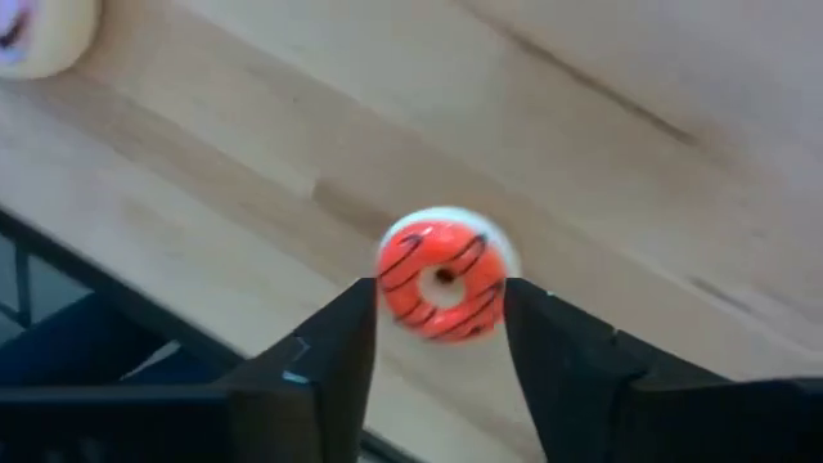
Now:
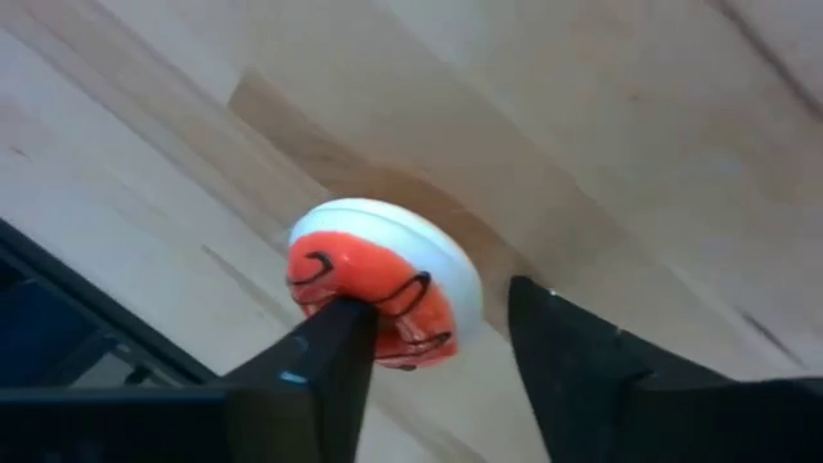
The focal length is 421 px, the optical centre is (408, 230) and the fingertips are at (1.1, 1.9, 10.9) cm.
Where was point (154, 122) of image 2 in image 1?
[261, 218]
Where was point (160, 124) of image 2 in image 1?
[265, 218]
